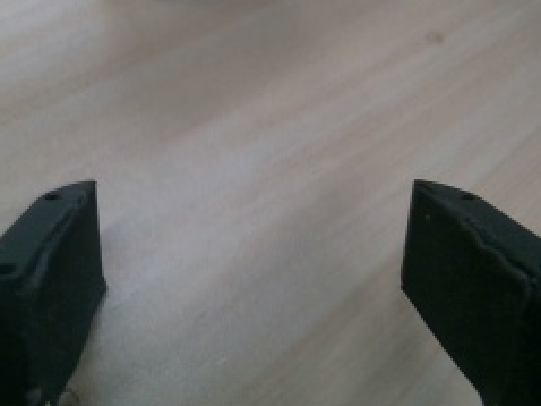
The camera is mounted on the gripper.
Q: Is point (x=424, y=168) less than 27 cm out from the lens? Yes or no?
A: yes
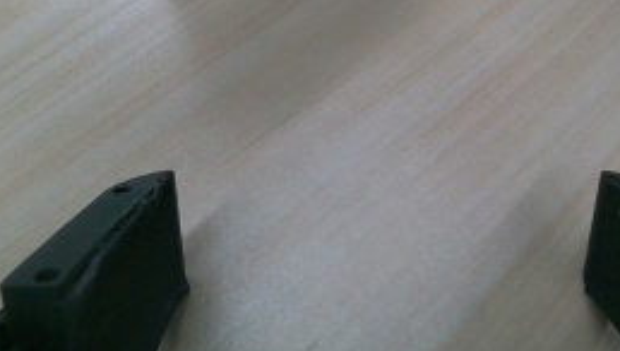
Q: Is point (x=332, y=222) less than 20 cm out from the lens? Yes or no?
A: yes
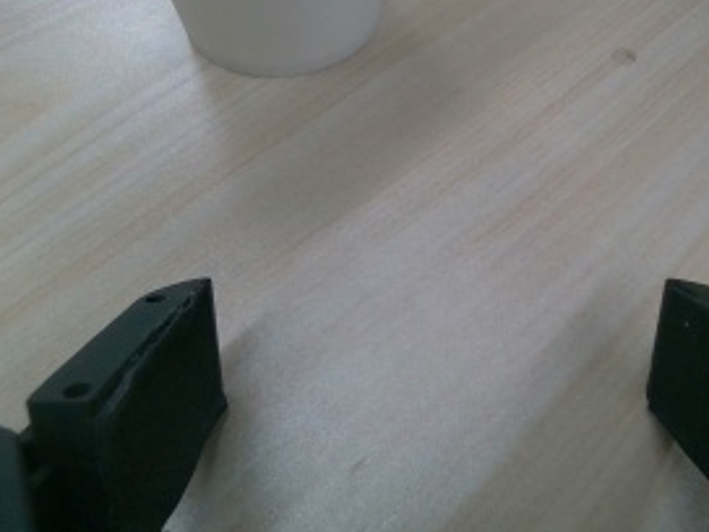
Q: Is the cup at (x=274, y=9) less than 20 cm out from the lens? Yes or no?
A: yes
